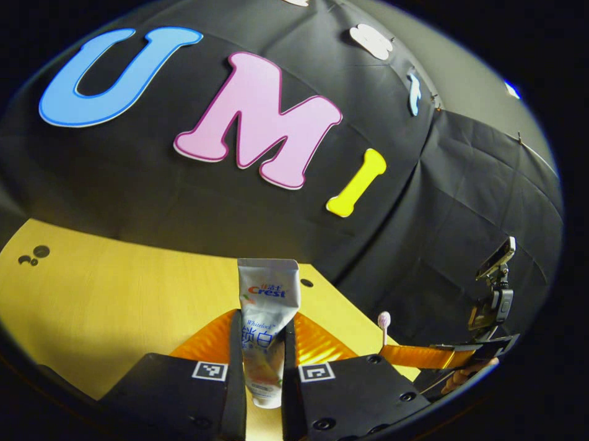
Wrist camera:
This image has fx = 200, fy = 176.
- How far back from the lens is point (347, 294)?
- About 979 mm.
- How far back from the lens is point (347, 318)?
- About 582 mm.
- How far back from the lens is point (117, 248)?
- About 363 mm.
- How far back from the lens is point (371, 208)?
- About 820 mm.
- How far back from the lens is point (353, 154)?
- About 606 mm.
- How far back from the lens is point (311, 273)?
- About 811 mm.
